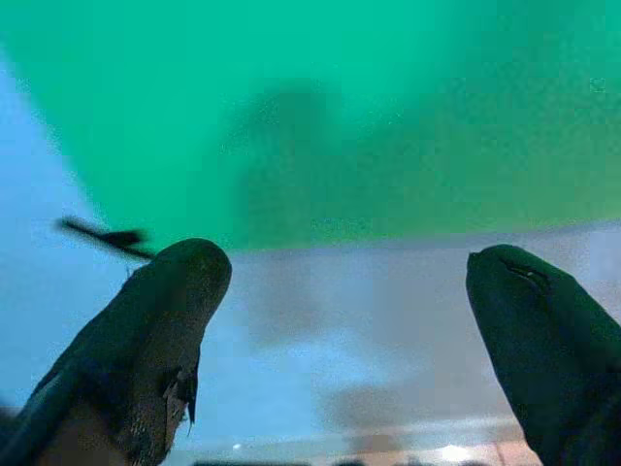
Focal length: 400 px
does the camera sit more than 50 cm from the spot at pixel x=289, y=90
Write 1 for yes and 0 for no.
0

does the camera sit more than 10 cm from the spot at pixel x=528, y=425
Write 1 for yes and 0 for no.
0

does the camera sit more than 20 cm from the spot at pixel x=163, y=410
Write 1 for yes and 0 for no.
0

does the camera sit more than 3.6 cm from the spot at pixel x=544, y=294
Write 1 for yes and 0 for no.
1

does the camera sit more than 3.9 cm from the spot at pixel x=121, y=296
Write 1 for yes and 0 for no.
1

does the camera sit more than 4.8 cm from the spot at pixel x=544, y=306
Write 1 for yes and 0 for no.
1

